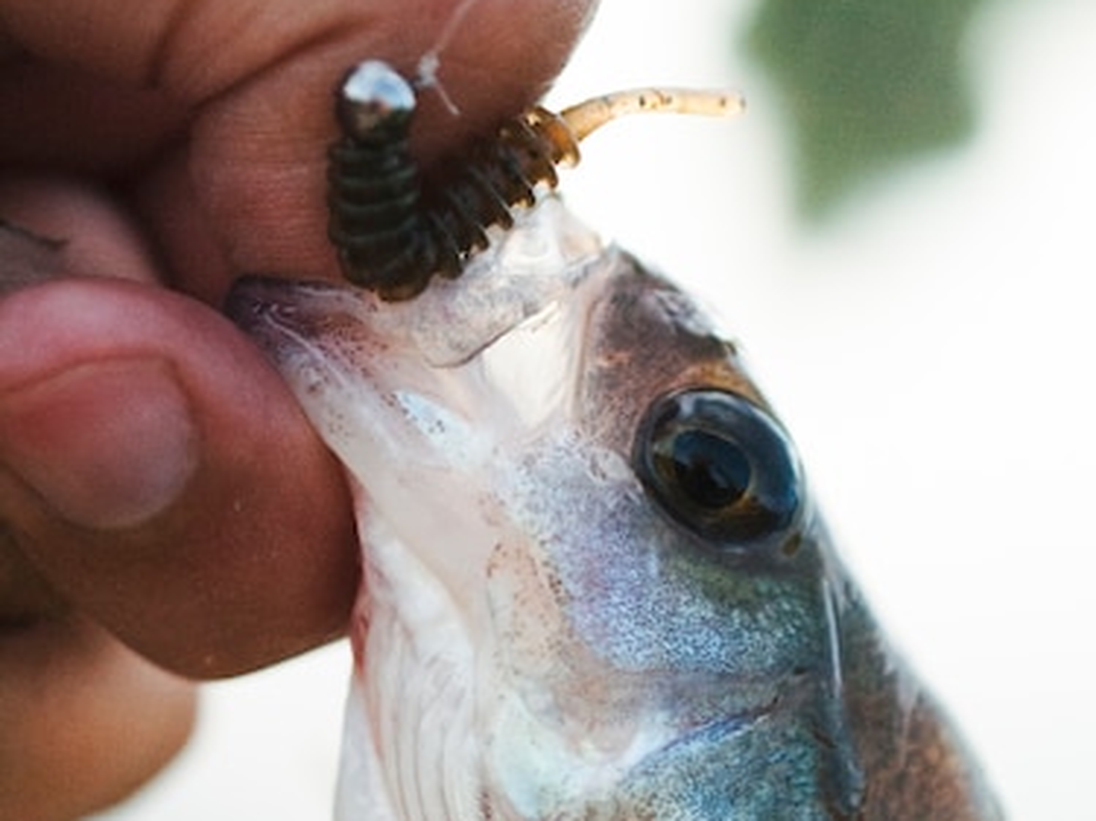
the fishing lure near column 463, row 194 camera distance (centimetres)	17.4
the point at column 463, row 553 camera distance (centimetres)	17.9
the point at column 518, row 287 camera distance (centimetres)	17.7
the point at column 571, row 410 camera distance (centimetres)	18.1
the point at column 591, row 354 camera distance (centimetres)	18.1
true distance the point at column 518, row 287 to the fishing lure near column 463, row 194 (centimetres)	0.7
the point at column 463, row 553 ↔ the point at column 591, row 354 distance (centimetres)	1.5
